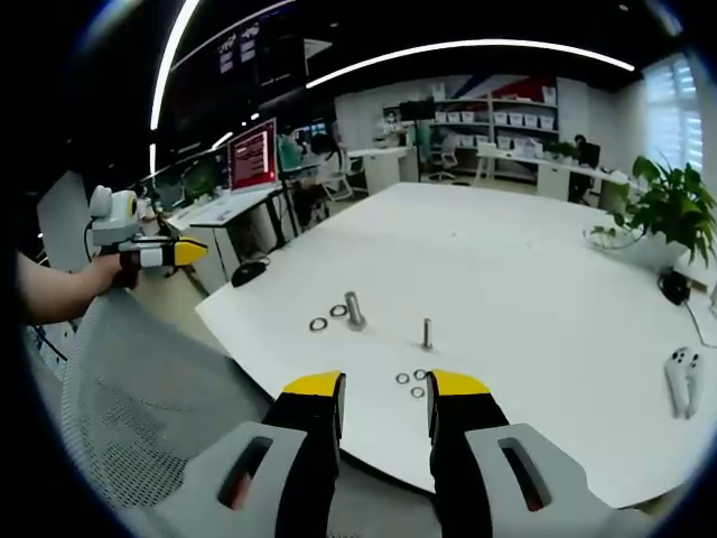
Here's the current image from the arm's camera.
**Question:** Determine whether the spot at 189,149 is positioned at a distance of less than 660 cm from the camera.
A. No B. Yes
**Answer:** B.

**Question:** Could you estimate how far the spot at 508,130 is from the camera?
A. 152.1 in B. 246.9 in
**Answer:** A.

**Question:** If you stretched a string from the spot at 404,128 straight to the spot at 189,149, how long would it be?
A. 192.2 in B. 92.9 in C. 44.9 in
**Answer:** A.

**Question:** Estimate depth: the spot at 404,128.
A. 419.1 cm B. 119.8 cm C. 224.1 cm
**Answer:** A.

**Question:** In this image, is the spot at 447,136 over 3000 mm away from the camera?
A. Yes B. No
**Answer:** A.

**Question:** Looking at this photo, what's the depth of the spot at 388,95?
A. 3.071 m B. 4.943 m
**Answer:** B.

